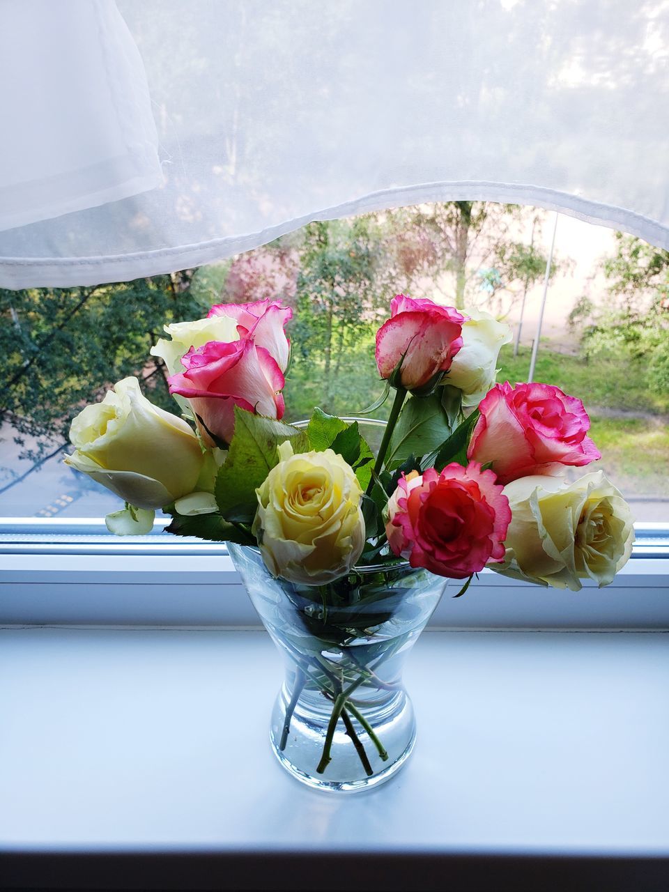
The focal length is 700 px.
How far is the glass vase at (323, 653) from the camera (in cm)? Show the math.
Edges: (356, 568), (356, 792)
Physical span ≈ 18.4 cm
Span in the image = 792 - 568 = 224 px
Depth = focal length * physical span / span in the image = 700 * 18.4 / 224 = 57.5 cm
